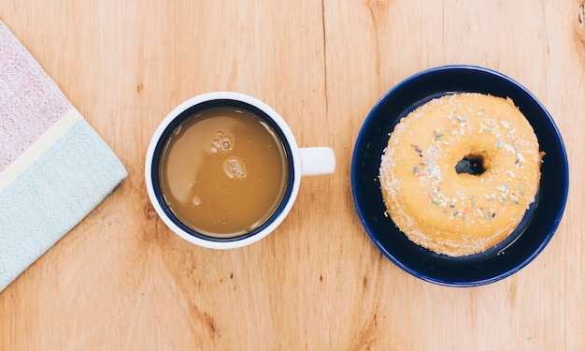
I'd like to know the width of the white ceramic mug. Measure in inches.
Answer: 3
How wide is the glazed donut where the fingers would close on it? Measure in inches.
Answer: 4
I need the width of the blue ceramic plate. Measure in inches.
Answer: 5
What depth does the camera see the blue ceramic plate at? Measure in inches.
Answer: 20
